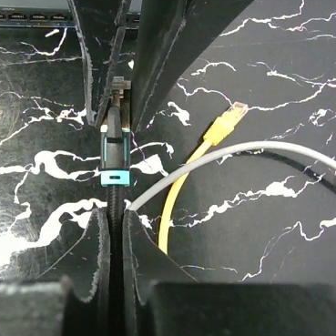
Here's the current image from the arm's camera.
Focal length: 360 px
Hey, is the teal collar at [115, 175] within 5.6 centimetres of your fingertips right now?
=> Yes
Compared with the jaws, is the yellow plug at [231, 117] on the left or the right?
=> Right
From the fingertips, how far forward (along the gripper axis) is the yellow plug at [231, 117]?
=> 13 centimetres
